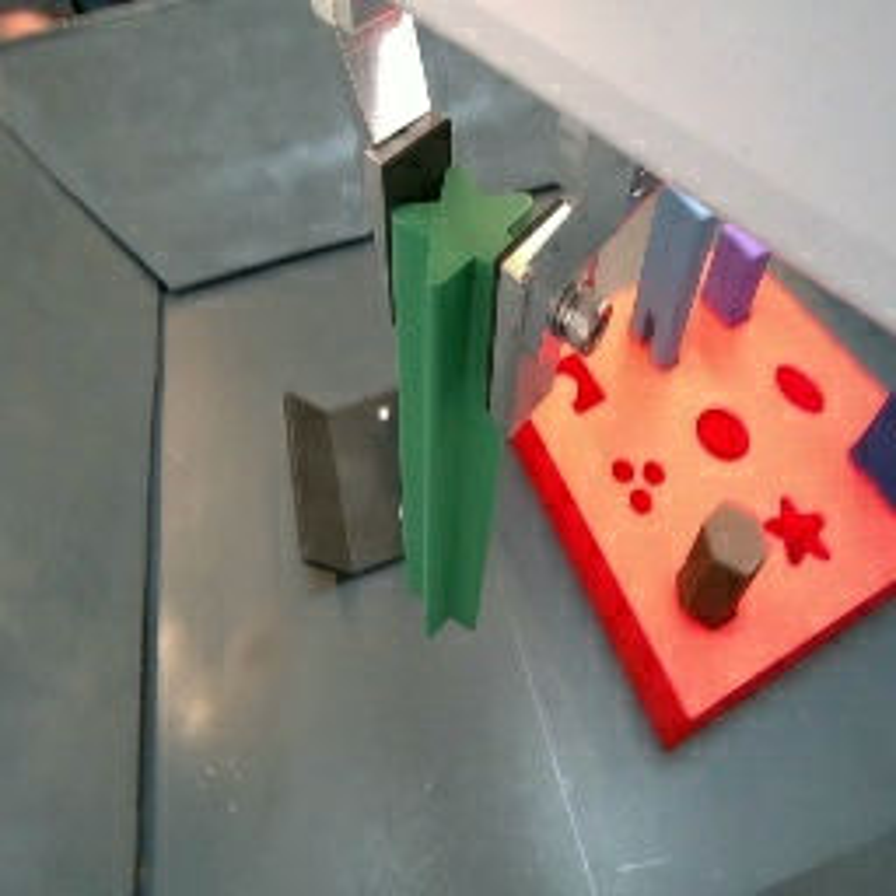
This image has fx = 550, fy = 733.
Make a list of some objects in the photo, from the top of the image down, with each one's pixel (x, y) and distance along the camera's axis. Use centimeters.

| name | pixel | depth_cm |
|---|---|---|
| blue-gray block | [684, 229] | 34.1 |
| purple block | [736, 271] | 39.3 |
| red shape sorting board | [768, 411] | 37.9 |
| dark blue block | [873, 453] | 34.0 |
| brown hexagonal peg | [726, 554] | 27.6 |

